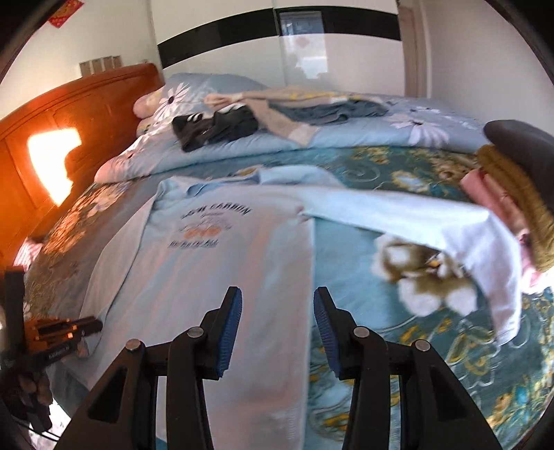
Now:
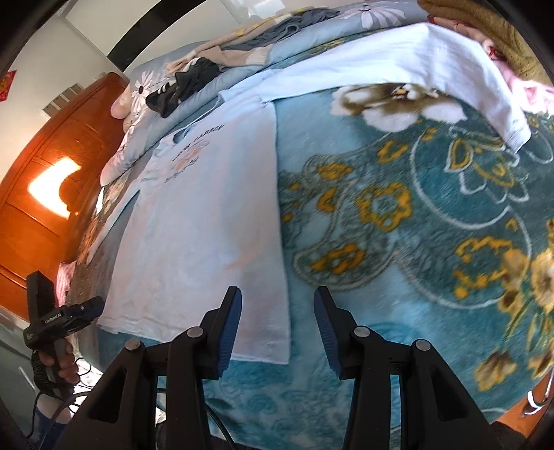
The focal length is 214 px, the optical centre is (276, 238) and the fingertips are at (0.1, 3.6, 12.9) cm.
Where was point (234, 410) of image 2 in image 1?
out of view
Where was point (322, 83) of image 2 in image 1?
[368, 221]
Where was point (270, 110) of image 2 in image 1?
[311, 230]
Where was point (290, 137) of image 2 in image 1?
[326, 284]
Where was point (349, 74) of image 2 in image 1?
[397, 224]
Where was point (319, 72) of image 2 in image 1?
[372, 211]
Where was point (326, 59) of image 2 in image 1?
[386, 205]
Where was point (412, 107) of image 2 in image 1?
[439, 288]
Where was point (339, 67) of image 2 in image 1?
[393, 215]
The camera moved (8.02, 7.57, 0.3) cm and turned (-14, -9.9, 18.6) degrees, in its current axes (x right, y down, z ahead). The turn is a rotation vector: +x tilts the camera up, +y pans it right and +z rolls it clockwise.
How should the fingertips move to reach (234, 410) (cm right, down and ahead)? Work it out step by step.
In image 1: out of view, so can't triangulate
Depth ≈ 11.7 cm
Right of the camera ≈ -3.1 cm
Down from the camera ≈ 12.7 cm
From the fingertips = (right, down, depth) - fingertips = (-3.1, 12.7, 11.7) - (0.1, 3.6, 12.9) = (-3.2, 9.1, -1.2) cm
Would closing now pinch that exact spot? no
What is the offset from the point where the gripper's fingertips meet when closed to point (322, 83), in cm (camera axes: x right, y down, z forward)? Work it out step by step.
In image 1: (368, 221)
Lens distortion: significant, but it mostly cancels in the depth
Corrected for the turn = (368, 221) rotated by (14, 9.9, -18.6) degrees = (403, 121)
Parallax in x = 403 - 322 = 81 px
Pixels from centre = 403 - 276 = 127 px
Depth = (focal length * move right - pixels from centre * move ahead) / parallax = (214 * 8.02 - 127 * 0.3) / 81 = (1716.28 - 38.1) / 81 = 1678.18 / 81 = 20.7 cm
Right of the camera ≈ 5.7 cm
Down from the camera ≈ -19.1 cm
From the fingertips = (right, down, depth) - fingertips = (5.7, -19.1, 20.7) - (0.1, 3.6, 12.9) = (5.6, -22.7, 7.8) cm
Would closing now pinch that exact spot? no
